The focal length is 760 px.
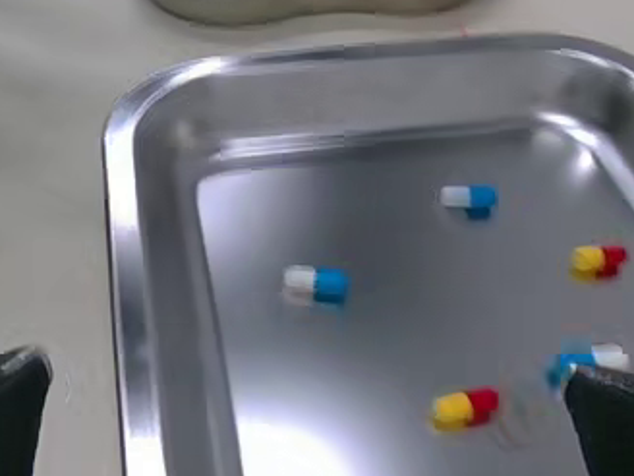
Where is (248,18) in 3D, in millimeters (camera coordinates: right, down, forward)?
(-33, -101, 360)

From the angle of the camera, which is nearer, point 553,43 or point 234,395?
point 234,395

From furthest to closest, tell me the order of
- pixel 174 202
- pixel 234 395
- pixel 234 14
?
pixel 234 14, pixel 174 202, pixel 234 395

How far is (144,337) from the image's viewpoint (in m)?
0.207

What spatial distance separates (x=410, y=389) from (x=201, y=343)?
0.221 feet

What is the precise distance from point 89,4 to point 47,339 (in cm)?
19.9

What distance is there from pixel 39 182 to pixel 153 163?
1.97 inches

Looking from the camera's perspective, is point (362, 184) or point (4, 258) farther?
point (362, 184)

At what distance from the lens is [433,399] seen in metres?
0.235

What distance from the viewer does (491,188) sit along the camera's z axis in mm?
304

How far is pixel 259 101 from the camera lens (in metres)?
0.290

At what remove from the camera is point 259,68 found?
0.941 feet

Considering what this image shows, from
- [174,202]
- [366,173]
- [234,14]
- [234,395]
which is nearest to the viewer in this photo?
[234,395]

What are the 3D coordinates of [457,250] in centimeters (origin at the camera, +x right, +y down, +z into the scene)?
(5.1, 0.5, 28.3)

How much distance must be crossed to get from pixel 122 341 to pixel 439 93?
0.535ft

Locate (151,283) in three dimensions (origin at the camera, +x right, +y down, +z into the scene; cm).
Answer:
(-5.1, 1.4, 22.9)

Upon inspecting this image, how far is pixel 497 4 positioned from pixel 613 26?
0.058 meters

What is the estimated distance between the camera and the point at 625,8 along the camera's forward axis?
41.1cm

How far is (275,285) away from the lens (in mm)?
262

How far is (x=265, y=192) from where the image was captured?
0.294 metres

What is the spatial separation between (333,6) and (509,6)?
94 millimetres

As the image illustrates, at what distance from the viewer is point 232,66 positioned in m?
0.285

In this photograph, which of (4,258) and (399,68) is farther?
(399,68)
